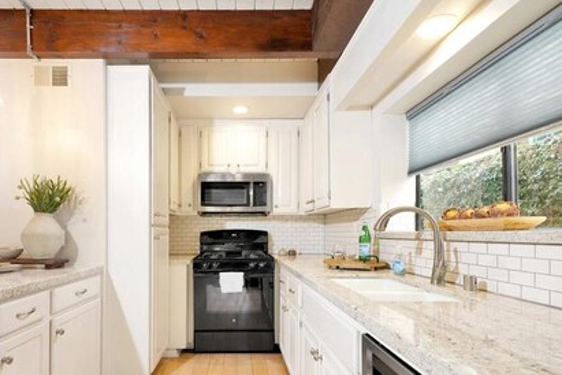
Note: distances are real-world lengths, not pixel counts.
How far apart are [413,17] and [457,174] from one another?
3.02 ft

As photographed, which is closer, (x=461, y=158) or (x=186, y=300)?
(x=461, y=158)

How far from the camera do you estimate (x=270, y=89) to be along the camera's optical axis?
3.06 metres

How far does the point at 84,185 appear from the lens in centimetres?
215

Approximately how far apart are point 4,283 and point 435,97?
8.01 ft

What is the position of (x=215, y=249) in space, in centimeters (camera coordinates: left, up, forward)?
(68, -64, 324)

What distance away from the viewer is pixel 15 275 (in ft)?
4.93

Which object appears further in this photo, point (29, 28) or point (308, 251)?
point (308, 251)

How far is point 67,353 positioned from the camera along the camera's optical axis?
1.61 meters

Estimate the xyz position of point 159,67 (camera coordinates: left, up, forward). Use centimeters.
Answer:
(109, 103, 289)

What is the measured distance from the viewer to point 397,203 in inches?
94.1

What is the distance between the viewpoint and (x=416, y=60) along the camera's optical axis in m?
1.94

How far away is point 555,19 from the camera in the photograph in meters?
1.41

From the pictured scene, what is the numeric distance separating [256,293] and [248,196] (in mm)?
947

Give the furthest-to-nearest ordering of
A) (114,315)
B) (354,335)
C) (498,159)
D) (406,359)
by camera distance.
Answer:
(114,315) > (498,159) > (354,335) > (406,359)

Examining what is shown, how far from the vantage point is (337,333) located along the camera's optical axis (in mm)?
1266

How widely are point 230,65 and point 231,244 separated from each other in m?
1.68

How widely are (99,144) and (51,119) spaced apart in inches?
15.2

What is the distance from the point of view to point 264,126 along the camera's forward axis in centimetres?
349

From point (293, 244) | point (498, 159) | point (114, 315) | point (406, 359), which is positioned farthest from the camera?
point (293, 244)

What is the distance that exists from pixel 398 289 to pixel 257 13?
6.54 ft

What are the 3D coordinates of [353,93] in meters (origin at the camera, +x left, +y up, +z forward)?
(-0.42, 0.57, 2.28)
